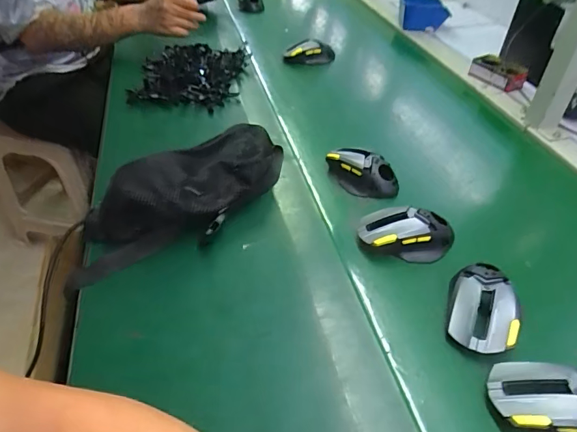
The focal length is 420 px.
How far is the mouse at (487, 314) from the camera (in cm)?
43.9
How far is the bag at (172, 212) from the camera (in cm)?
54.4
